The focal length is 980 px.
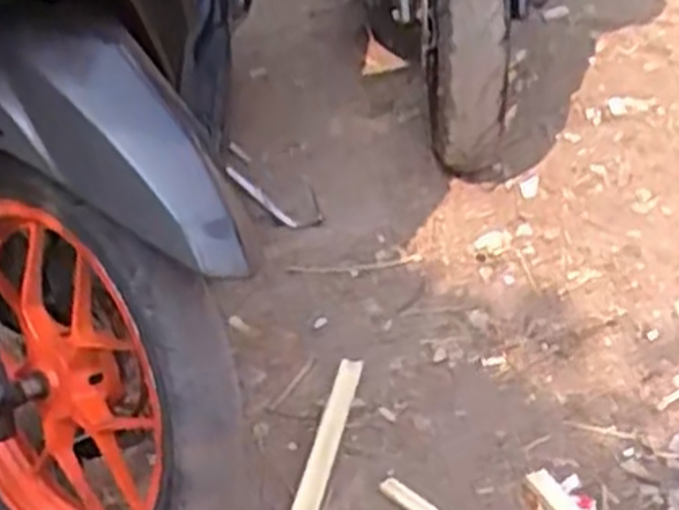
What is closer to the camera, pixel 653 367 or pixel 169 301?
pixel 169 301

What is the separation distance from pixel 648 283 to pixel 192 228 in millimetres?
916

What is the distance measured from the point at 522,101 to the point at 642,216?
0.648 m

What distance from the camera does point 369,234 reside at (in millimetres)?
1646

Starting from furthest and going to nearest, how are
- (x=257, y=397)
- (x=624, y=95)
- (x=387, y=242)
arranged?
(x=624, y=95), (x=387, y=242), (x=257, y=397)

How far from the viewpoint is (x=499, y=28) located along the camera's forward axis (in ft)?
5.336

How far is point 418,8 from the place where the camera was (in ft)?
6.779

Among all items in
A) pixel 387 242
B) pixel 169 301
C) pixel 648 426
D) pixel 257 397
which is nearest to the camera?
pixel 169 301

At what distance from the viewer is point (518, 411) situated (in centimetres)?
125.6

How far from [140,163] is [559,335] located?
0.786 meters

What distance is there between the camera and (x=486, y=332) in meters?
1.415

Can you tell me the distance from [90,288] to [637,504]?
2.173 feet

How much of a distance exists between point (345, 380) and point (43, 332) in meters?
0.424

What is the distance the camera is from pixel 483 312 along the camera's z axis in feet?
4.772

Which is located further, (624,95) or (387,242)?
(624,95)

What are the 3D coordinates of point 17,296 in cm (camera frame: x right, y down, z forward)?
(-35.4, 4.7, 109.5)

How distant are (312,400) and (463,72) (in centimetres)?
66.0

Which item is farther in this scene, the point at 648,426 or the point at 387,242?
the point at 387,242

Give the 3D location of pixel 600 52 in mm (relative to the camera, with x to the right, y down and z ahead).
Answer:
(653, -502, 2470)

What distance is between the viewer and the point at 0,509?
119.5cm

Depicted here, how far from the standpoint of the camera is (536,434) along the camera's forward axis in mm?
1215

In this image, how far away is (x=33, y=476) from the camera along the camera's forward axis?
1.158 metres

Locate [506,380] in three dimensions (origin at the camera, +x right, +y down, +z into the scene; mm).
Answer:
(228, 172, 1316)
